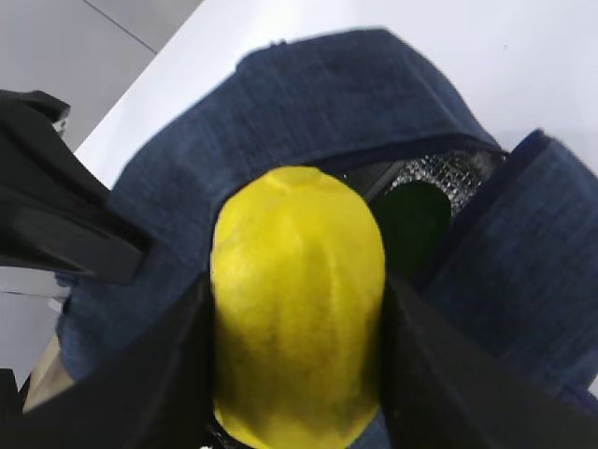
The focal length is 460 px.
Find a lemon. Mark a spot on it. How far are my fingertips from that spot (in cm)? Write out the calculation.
Where the fingertips would meet: at (296, 303), depth ~ 12.1 cm
Lemon: at (297, 253), depth ~ 9.4 cm
Forward = object depth - fingertip depth = 9.4 - 12.1 = -2.7 cm
Right of the fingertips ~ 0.0 cm
Down from the fingertips ~ -1.6 cm
Straight-line distance = sqrt(forward**2 + right**2 + down**2) = sqrt((-2.7)**2 + 0.0**2 + (-1.6)**2) = 3.1 cm
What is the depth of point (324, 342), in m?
0.095
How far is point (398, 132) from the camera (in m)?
0.136
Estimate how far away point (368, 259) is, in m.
0.103
